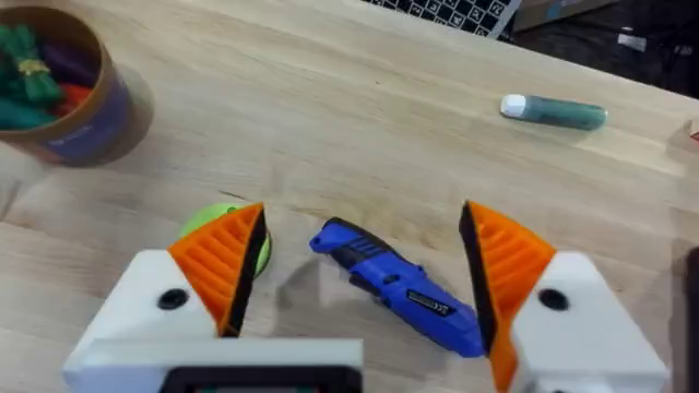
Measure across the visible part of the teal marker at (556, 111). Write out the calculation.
Physical span ~ 13.4 cm
Opposite edges: (501, 104), (605, 119)
Span in the image = sqrt((605 - 501)**2 + (119 - 104)**2) = 105 px
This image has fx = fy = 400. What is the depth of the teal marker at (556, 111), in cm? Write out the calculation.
Distance = focal length * physical span / span in the image = 400 * 13.4 / 105 = 51.0 cm
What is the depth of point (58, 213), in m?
0.416
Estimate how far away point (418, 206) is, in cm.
46.7
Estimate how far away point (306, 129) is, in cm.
48.1
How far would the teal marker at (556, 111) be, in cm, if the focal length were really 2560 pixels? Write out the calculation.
Distance = focal length * physical span / span in the image = 2560 * 13.4 / 105 = 326.7 cm
